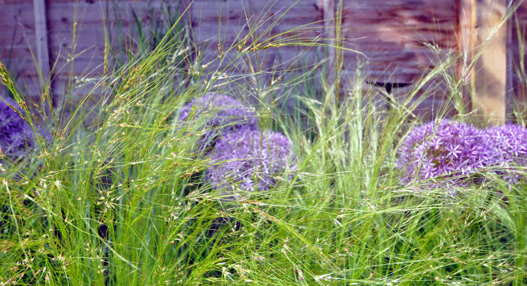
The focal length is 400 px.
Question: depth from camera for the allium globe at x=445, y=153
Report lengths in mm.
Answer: 694 mm

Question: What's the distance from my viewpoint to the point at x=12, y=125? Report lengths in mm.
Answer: 745 mm

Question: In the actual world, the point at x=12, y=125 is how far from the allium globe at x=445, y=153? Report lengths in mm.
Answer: 792 mm

